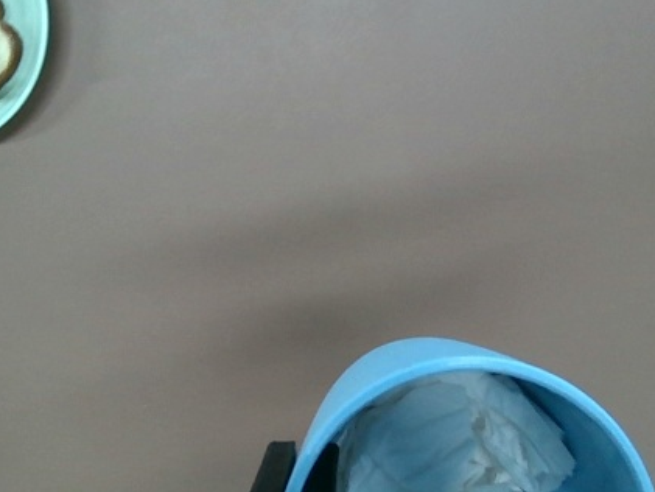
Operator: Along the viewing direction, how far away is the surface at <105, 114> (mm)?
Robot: Approx. 452 millimetres
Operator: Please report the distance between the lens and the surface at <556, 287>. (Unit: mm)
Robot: Approx. 488 millimetres
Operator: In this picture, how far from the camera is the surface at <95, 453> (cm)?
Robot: Approx. 52.1 centimetres
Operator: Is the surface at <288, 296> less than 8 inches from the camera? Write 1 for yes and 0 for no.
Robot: 0
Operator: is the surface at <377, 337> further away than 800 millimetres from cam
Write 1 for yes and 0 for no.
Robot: 0
